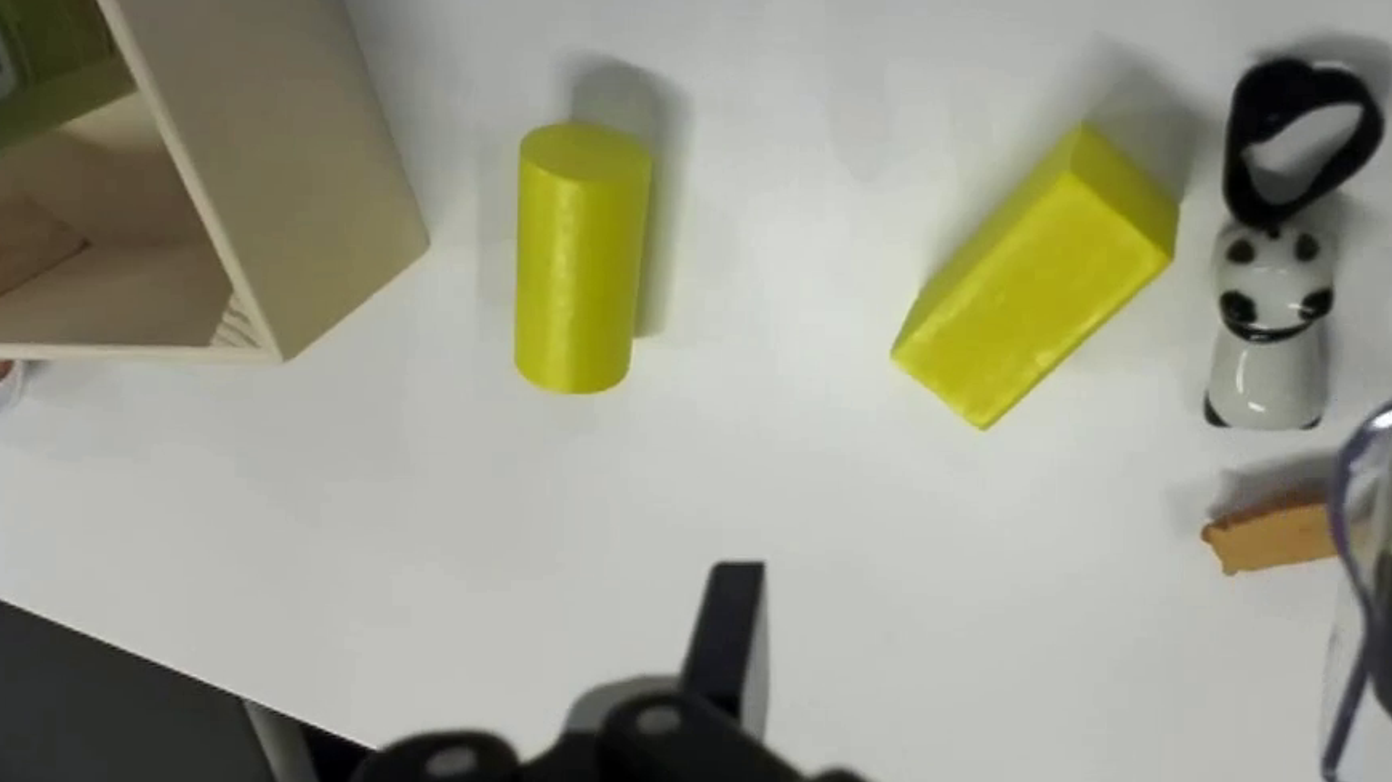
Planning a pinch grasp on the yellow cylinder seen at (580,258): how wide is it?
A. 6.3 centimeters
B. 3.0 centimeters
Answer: B
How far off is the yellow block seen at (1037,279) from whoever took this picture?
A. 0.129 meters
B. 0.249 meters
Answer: B
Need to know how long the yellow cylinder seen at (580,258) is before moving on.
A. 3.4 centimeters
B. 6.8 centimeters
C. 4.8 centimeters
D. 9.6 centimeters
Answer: B
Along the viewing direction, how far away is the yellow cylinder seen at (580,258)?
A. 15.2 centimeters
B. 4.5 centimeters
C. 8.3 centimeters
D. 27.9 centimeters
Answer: D
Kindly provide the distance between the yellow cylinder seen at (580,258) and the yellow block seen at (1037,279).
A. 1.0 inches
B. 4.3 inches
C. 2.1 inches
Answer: B
